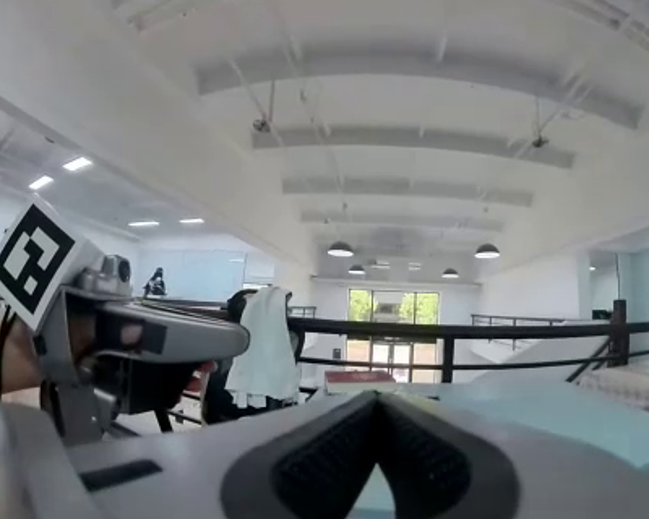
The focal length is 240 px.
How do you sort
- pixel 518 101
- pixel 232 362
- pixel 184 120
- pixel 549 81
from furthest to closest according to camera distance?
1. pixel 184 120
2. pixel 518 101
3. pixel 549 81
4. pixel 232 362

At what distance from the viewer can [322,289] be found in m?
7.113

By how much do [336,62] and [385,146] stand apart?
166.9 cm

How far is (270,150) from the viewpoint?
4.264 meters

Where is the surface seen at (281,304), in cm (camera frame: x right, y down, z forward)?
(-20.2, 20.4, 115.2)

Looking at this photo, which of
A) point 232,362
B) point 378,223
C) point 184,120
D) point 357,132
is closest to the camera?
point 232,362

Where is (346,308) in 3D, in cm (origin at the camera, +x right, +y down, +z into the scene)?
(58.6, 139.5, 685.2)

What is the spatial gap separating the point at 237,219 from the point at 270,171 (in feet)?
4.349

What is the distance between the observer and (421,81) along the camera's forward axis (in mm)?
2484

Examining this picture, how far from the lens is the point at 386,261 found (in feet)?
21.734

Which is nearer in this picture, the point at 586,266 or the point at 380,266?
the point at 586,266

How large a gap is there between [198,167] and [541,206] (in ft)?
21.349

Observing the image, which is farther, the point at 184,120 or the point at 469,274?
the point at 469,274

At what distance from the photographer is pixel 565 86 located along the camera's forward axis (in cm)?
165.0

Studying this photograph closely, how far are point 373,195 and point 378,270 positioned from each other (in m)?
2.344

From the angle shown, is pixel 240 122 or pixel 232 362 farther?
pixel 240 122

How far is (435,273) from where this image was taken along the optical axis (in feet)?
20.790

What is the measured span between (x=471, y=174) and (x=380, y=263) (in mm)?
3363

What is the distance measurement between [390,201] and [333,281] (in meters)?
2.791

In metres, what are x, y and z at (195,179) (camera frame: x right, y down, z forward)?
(-1.852, -1.123, 3.409)

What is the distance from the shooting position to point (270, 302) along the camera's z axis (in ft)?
3.797

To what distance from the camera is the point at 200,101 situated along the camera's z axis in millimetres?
3059

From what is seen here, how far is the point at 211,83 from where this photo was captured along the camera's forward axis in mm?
2679
